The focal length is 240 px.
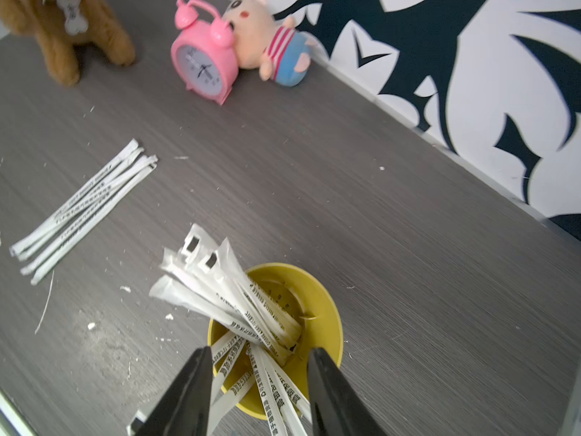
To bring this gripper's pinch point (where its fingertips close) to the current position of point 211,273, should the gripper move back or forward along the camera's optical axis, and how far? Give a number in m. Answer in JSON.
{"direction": "forward", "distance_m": 0.058}

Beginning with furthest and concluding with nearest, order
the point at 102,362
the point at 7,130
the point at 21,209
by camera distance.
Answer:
the point at 7,130 → the point at 21,209 → the point at 102,362

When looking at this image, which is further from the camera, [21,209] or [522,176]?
[522,176]

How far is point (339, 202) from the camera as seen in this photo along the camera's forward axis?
42.5 centimetres

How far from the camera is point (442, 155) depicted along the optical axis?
48.0 cm

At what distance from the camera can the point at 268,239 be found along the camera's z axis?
386 mm

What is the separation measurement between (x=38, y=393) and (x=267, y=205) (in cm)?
38.6

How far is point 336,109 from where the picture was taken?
18.87 inches

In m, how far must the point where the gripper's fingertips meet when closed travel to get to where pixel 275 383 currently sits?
0.14

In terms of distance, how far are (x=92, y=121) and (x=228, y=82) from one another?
0.827 ft

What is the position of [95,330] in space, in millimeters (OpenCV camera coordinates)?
(-271, 145, 309)

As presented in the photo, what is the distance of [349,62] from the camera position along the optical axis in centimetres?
50.0

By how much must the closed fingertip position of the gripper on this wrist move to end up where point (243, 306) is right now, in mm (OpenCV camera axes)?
(-28, 13, 93)

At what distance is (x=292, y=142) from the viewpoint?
0.44 meters

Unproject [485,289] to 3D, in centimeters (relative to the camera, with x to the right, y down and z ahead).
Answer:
(30.3, 10.5, 42.0)

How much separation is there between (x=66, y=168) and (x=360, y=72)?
0.56 metres

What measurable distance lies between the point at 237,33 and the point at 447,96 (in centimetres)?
36.4

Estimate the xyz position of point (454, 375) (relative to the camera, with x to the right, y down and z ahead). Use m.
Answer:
(0.230, 0.208, 0.373)

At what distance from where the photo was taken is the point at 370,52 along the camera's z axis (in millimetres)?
468

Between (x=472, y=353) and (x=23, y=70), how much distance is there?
882mm

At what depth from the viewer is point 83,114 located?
397 mm

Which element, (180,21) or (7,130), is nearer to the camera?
(180,21)

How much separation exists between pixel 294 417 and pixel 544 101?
0.50 metres

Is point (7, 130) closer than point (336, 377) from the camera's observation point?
No

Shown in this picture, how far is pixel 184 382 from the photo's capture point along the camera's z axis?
6.4cm

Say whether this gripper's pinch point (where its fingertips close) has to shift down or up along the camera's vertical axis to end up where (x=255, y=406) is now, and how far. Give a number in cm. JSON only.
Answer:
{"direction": "down", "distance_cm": 9.2}

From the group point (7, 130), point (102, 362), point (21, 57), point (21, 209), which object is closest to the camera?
point (102, 362)
